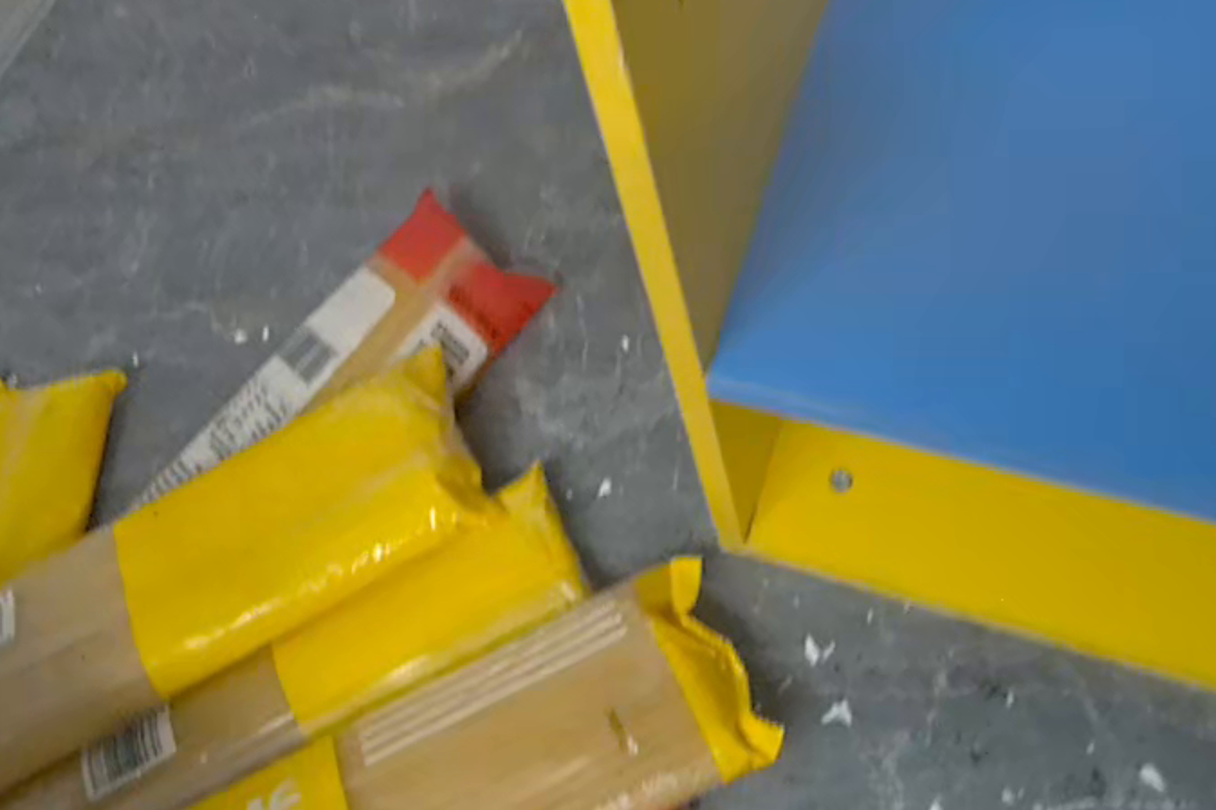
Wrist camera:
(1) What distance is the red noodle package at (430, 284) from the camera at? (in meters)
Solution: Measured from the camera, the red noodle package at (430, 284) is 0.577 metres away.
